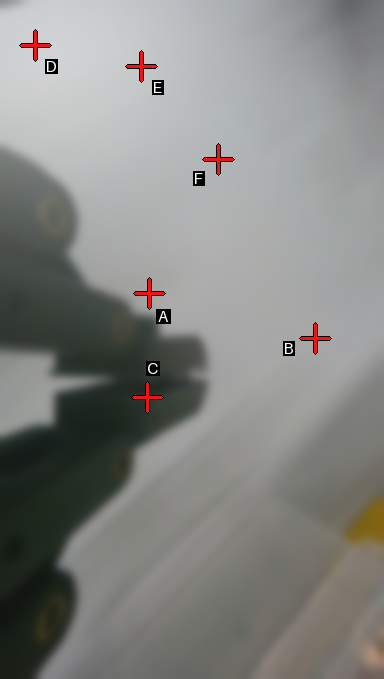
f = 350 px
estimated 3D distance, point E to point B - 8 inches
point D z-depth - 7 inches
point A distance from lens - 8 inches
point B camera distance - 9 inches
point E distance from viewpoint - 8 inches
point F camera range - 8 inches
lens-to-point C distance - 3 inches
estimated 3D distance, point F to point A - 4 inches
